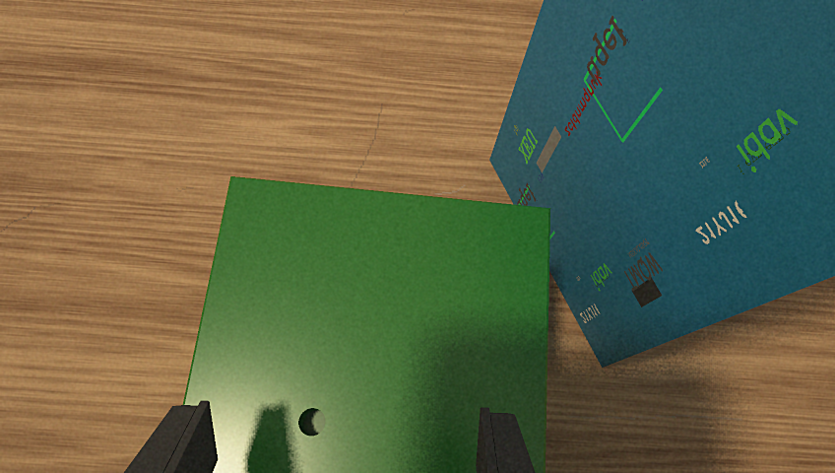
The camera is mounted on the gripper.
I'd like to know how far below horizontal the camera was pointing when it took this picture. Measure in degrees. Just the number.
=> 71
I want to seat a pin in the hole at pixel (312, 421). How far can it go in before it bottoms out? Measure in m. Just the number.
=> 0.006
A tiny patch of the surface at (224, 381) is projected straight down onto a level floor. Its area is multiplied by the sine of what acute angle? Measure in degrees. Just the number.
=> 90
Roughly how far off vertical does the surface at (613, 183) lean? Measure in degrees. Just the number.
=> 0
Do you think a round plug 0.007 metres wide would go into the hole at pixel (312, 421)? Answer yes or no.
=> No
